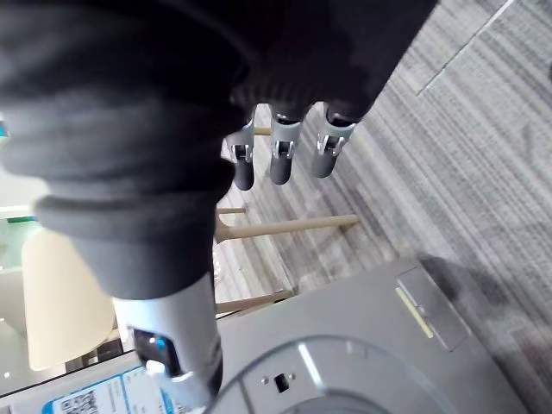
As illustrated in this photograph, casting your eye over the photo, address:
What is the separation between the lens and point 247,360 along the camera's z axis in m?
0.34

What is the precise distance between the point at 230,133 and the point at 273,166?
0.13 metres

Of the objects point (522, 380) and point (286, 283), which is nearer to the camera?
point (522, 380)

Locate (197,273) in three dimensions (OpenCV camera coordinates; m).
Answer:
(-0.019, 0.015, 0.068)

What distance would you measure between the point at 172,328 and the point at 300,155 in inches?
32.57

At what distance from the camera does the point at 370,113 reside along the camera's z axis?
2.096ft

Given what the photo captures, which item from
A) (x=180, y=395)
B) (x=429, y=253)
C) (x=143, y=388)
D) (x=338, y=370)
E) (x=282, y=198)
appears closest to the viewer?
(x=180, y=395)

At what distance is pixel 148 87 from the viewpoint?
43 mm

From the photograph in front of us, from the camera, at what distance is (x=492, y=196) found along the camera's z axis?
0.47 meters

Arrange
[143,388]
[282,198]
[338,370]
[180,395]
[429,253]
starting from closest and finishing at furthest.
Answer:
1. [180,395]
2. [143,388]
3. [338,370]
4. [429,253]
5. [282,198]

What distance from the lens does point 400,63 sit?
567 millimetres

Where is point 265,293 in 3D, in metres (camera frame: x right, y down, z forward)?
(-0.017, 0.343, 1.158)

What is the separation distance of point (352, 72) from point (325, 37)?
0.064ft

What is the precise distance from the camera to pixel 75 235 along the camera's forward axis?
0.06 meters

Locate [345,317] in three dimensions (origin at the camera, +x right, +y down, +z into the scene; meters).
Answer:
(0.127, 0.168, 0.433)

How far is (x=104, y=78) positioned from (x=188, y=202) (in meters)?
0.03

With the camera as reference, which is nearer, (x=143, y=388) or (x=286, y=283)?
(x=143, y=388)

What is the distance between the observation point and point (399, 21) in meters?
0.06

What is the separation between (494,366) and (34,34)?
0.73 meters

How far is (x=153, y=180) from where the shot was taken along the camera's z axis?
0.05 metres

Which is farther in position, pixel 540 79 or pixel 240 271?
pixel 240 271

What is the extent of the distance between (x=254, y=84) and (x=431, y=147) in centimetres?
59.2

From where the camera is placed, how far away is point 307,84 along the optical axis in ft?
0.26
